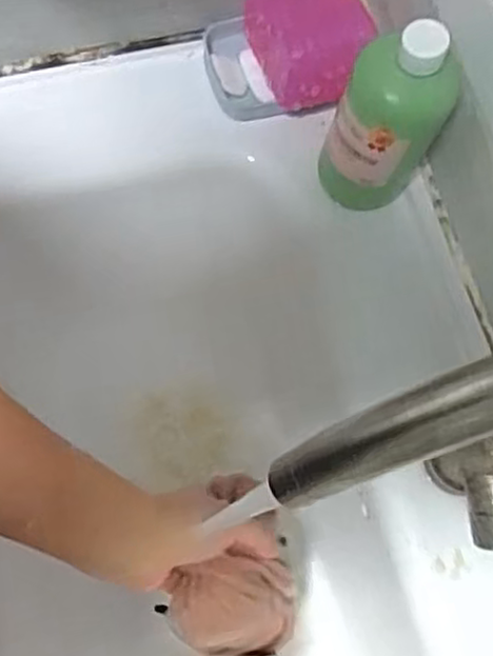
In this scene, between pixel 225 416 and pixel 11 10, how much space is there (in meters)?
0.38

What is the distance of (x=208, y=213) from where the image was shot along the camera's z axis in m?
0.63

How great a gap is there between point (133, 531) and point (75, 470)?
0.05 metres

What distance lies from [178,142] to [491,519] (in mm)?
375

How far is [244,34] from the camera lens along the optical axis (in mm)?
639

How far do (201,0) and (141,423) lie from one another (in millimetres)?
368

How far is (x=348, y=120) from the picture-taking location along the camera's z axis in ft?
1.75

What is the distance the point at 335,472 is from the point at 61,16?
0.48m

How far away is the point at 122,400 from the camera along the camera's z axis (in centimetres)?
67.6

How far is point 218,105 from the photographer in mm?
622

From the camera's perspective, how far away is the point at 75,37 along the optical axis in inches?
24.06

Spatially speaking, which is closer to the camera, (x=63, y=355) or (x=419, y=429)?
(x=419, y=429)

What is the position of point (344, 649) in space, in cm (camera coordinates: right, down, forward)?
(8.3, 27.6, 61.8)

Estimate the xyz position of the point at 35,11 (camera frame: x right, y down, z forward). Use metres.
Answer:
(-0.166, -0.245, 0.574)

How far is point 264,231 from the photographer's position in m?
0.64

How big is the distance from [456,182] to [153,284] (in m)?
0.26

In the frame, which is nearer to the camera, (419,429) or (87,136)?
(419,429)

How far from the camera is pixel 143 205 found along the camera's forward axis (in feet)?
2.04

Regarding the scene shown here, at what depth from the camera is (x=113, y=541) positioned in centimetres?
40.7

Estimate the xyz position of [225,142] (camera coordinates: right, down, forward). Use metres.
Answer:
(-0.020, -0.151, 0.617)
